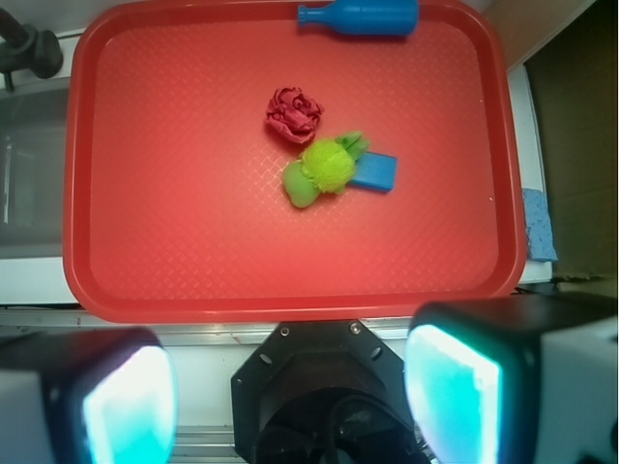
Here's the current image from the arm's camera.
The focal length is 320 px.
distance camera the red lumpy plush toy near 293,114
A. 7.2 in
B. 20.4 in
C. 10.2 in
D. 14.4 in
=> C. 10.2 in
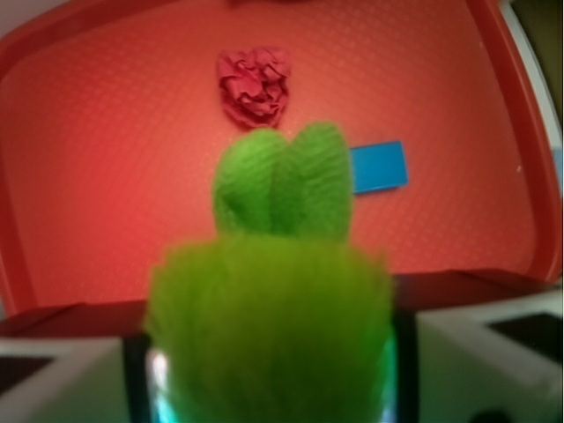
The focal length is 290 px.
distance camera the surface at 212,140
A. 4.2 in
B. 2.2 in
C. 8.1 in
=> C. 8.1 in
